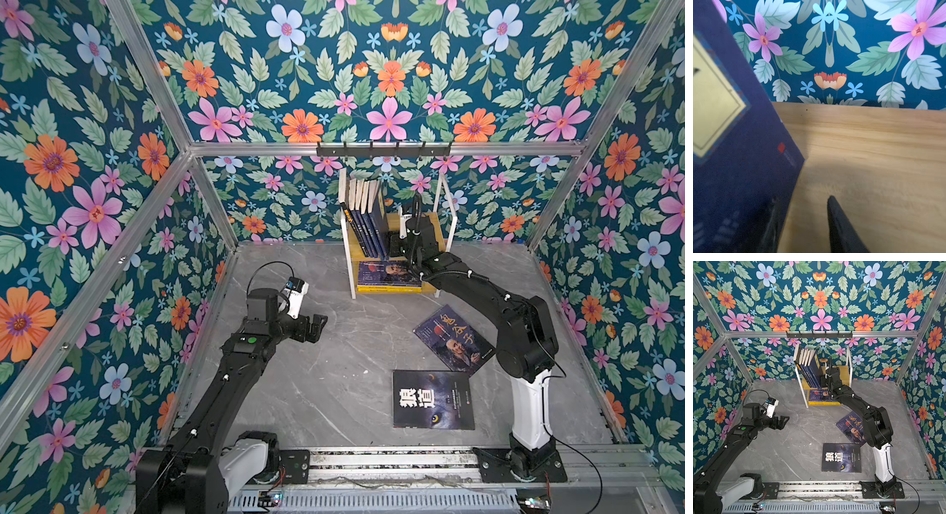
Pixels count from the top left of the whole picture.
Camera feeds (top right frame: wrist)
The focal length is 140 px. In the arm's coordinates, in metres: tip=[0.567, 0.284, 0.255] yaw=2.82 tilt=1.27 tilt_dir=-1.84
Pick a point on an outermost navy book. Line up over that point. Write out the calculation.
Outermost navy book: at (700, 164)
Where the gripper would land: (804, 212)
Error right in the picture: about -0.028 m
Error up in the picture: about -0.005 m, after correcting for the viewing angle (in raw pixels, the point is above the landing spot)
Picture right, in the arm's axes = (cos(yaw), sin(yaw)) = (cos(2.82), sin(2.82)) = (-0.949, 0.316)
Picture up, in the arm's axes = (-sin(yaw), cos(yaw)) = (-0.316, -0.949)
Move = error right * picture right + error up * picture up = -0.028 * (-0.949, 0.316) + (-0.005) * (-0.316, -0.949) = (0.028, -0.004) m
Target = tip + move = (0.567, 0.284) + (0.028, -0.004) = (0.595, 0.280) m
Distance to move = sqrt(0.028^2 + (-0.004)^2) = 0.028 m
Lined up before moving (within 0.02 m)? 0.028 >= 0.02, so no
